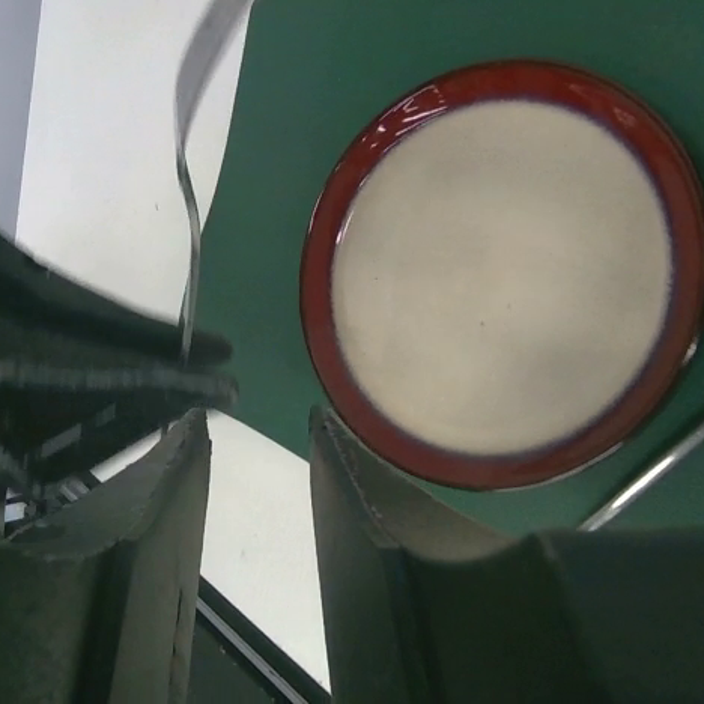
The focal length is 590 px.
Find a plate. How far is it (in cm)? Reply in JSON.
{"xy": [506, 260], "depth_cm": 27.6}
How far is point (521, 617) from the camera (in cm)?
3.6
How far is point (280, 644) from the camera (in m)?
0.406
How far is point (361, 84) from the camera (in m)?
0.344
